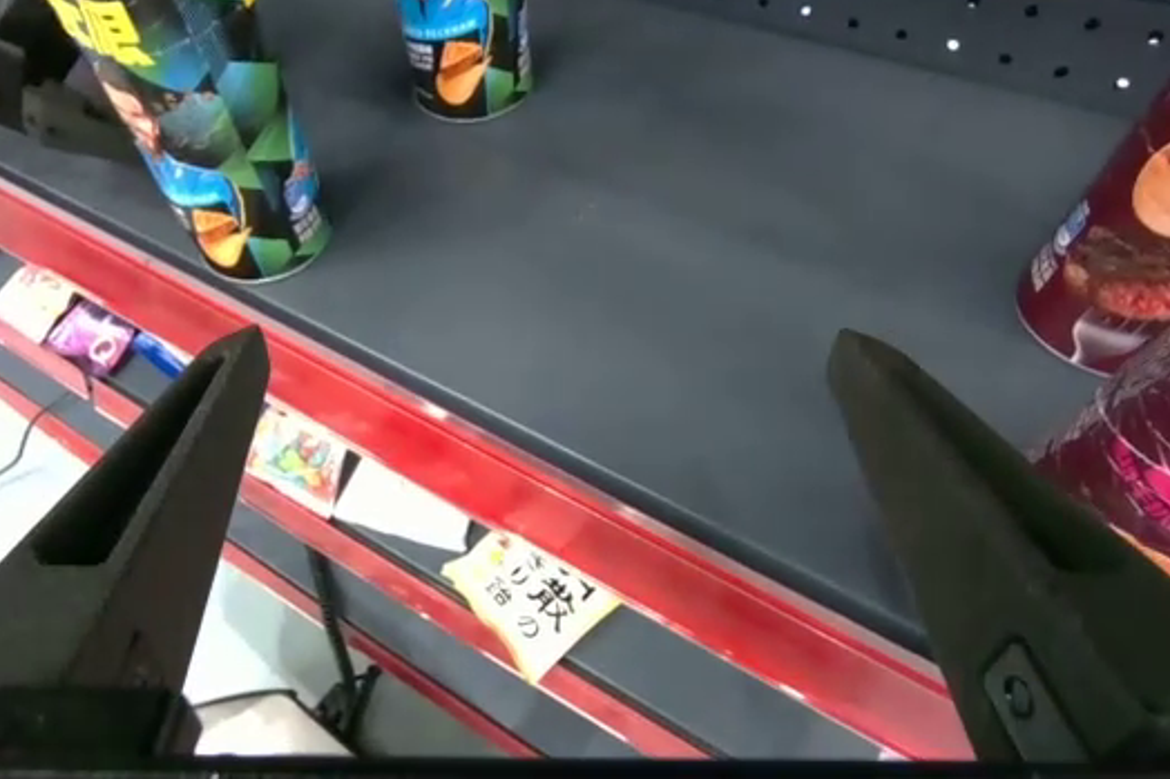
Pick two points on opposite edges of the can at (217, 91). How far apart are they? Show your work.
Actual span ~ 6.3 cm
Endpoints: (134, 142), (274, 58)
Span in the image = sqrt((274 - 134)**2 + (142 - 58)**2) = 163 px
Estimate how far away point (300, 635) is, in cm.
120.5
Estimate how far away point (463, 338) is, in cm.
31.3
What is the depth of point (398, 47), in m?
0.442
